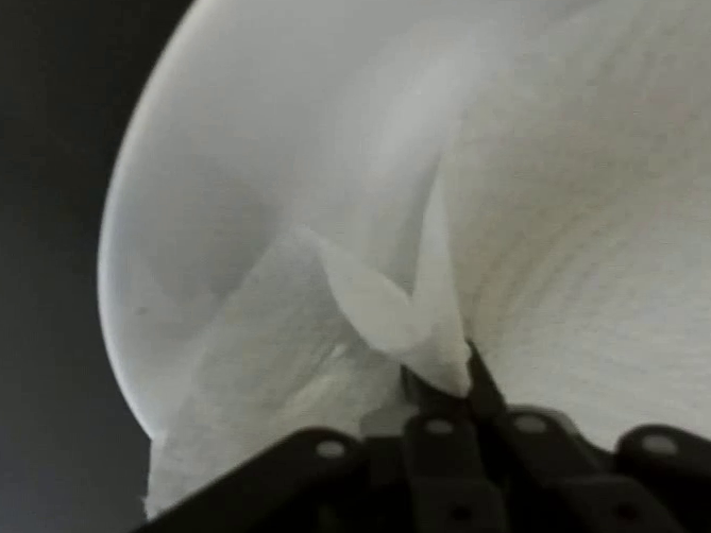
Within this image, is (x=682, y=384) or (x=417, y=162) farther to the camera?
(x=682, y=384)

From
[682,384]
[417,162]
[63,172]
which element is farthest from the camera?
[682,384]

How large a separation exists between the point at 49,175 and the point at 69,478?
8.0 cm

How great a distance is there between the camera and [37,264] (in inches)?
5.23

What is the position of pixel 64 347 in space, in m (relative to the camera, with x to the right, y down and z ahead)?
(-0.056, 0.016, 0.146)

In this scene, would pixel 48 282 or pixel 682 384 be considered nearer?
pixel 48 282

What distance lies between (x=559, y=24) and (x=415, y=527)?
0.299 feet

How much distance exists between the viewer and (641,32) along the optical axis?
0.141 metres

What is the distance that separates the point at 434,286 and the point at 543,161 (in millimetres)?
31

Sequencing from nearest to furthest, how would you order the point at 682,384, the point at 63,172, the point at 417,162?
the point at 63,172 < the point at 417,162 < the point at 682,384

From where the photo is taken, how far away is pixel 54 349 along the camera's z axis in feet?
0.479

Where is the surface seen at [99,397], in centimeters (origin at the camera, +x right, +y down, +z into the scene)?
(-5.3, 2.7, 15.6)

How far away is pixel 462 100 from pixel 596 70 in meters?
0.024

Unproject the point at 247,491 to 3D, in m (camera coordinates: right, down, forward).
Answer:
(-0.015, 0.031, 0.107)

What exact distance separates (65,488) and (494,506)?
11.3cm

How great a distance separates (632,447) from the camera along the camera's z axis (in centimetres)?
12.3

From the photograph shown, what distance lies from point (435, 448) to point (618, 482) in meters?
0.027

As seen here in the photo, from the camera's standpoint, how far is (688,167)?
0.504 feet

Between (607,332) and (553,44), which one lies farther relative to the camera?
(607,332)

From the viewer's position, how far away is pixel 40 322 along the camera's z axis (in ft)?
0.463

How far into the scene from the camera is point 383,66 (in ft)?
0.446

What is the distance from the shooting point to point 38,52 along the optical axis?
111mm

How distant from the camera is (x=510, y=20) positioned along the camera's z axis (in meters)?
0.138
